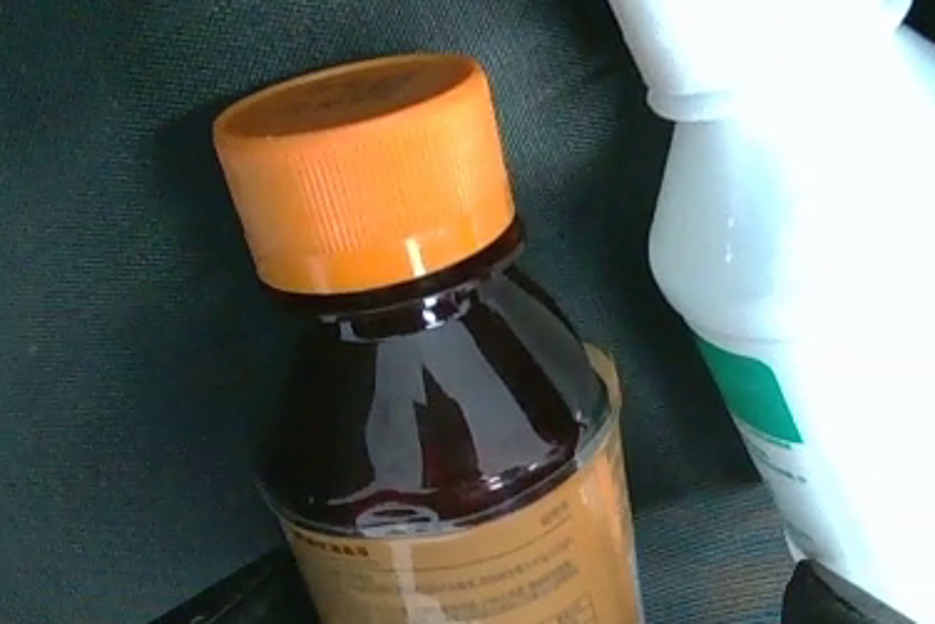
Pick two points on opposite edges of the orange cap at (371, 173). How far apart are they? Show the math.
True span ≈ 2.7 cm
Edges: (238, 207), (498, 142)
Span in pixels = √((498 − 238)² + (207 − 142)²) = 268 px
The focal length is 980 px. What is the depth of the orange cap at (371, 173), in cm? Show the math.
Depth = focal length × true span ÷ span in pixels = 980 × 2.7 ÷ 268 = 9.9 cm
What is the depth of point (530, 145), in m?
0.136
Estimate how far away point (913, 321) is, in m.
0.109
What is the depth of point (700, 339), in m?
0.122
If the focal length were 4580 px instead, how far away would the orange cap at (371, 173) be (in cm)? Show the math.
Depth = focal length × true span ÷ span in pixels = 4580 × 2.7 ÷ 268 = 46.1 cm
